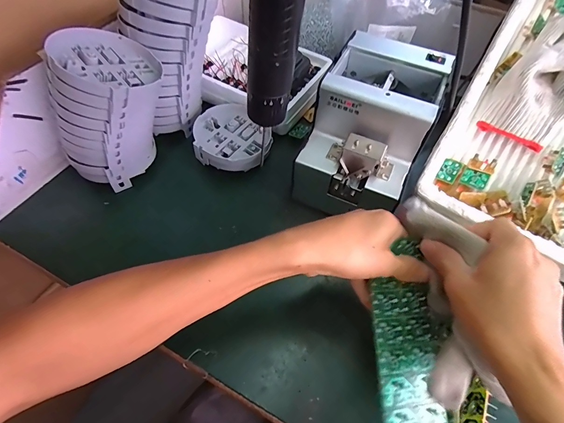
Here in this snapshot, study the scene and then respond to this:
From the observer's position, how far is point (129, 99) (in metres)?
0.321

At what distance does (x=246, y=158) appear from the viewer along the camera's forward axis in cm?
42.1

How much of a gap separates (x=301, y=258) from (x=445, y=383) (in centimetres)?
15.2

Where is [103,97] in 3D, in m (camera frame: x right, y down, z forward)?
(-0.168, -0.107, 0.304)

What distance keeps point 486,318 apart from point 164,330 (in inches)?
8.78

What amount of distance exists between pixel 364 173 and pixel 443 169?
0.124 metres

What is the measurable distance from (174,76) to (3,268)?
0.370 meters

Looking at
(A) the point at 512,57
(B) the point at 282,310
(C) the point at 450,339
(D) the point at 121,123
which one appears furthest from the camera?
(A) the point at 512,57

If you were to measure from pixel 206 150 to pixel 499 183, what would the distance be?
374mm

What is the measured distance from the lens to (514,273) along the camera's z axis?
8.48 inches

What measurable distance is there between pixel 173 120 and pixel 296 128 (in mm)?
180

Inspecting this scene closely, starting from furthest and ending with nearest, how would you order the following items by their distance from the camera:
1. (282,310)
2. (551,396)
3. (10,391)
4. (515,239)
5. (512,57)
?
(512,57), (282,310), (515,239), (10,391), (551,396)

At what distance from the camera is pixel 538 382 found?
0.182 m

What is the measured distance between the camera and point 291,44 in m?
0.217

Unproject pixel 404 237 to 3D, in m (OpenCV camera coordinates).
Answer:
(0.115, 0.025, 0.304)

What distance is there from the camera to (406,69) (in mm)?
380

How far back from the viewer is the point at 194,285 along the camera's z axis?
233mm

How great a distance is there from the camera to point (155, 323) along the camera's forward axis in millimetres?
232

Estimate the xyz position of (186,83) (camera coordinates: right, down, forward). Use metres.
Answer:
(-0.123, -0.164, 0.414)

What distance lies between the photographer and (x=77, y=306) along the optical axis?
0.216 metres

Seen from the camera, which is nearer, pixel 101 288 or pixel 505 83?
pixel 101 288

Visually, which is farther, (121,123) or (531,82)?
(531,82)

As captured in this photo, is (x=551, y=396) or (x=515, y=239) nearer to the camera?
(x=551, y=396)
